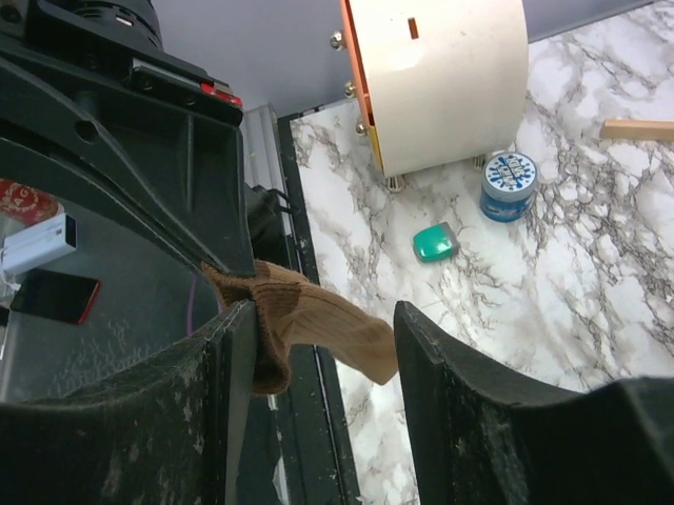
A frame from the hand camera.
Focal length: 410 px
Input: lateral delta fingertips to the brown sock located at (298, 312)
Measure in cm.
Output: 1.2 cm to the left
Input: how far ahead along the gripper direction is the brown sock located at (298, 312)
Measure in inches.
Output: 0.7 in
